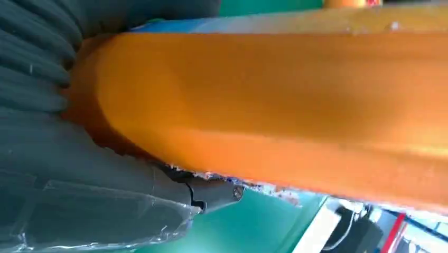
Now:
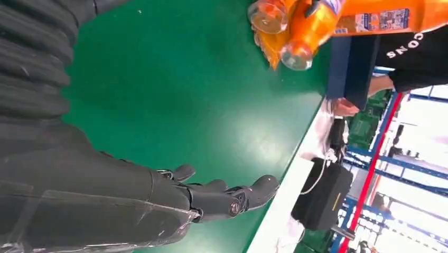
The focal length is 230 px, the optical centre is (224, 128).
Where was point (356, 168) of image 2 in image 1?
[381, 211]
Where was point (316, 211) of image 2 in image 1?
out of view
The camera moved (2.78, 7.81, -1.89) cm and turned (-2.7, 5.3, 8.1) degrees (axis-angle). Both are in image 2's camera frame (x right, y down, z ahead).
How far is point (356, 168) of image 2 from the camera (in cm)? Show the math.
In image 1: (381, 211)
Lens distortion: small
With the camera's turn undone = (381, 211) rotated by (2.7, -5.3, -8.1) degrees = (358, 175)
Parallax in y = 175 - 168 = 7 px, too small to triangulate
Depth: about 273.8 cm
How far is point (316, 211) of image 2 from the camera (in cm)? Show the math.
In image 1: out of view, so can't triangulate
Depth: about 84.9 cm
